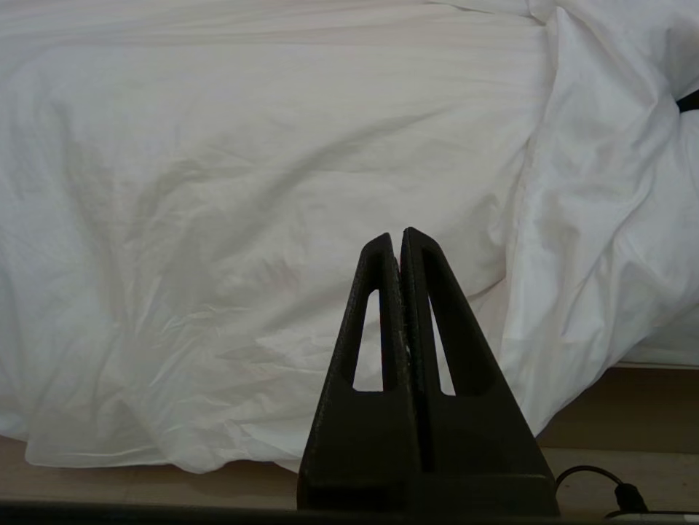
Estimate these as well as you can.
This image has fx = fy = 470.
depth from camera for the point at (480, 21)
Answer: It's about 574 millimeters away.
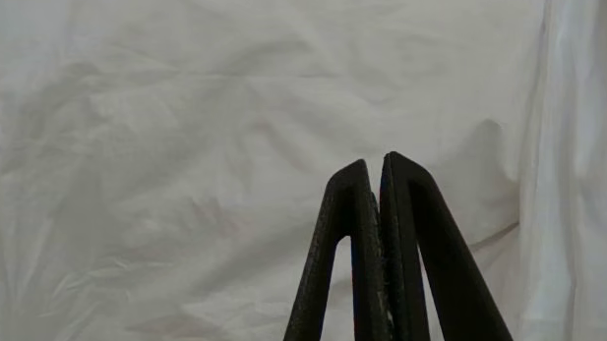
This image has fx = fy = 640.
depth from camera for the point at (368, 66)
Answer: It's about 416 millimeters away.
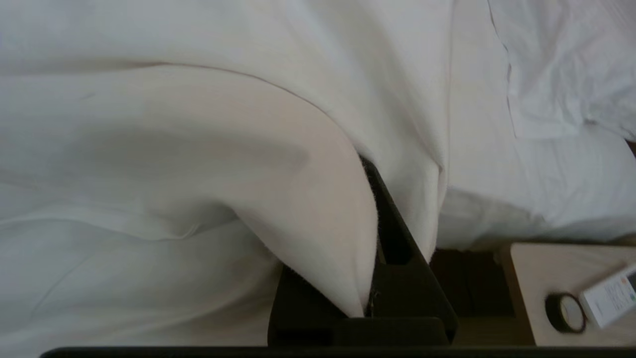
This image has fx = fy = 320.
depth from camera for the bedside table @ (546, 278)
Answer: It's about 498 millimeters away.
